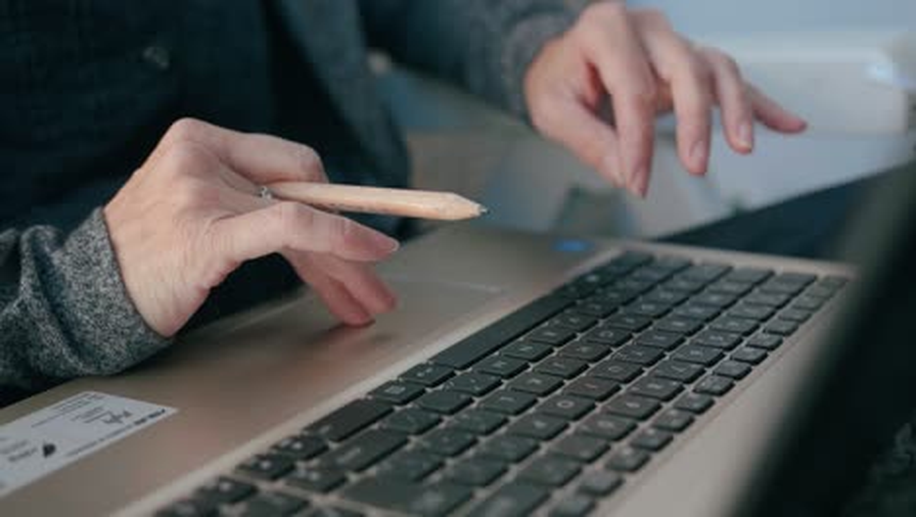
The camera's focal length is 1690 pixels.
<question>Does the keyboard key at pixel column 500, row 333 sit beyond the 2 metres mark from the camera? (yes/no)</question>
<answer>no</answer>
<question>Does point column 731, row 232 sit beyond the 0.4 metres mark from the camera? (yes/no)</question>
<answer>yes</answer>
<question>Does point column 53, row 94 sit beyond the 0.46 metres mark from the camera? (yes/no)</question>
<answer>yes</answer>
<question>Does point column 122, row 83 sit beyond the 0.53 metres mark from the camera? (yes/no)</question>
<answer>yes</answer>
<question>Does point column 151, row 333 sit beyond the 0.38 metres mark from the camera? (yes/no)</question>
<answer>yes</answer>
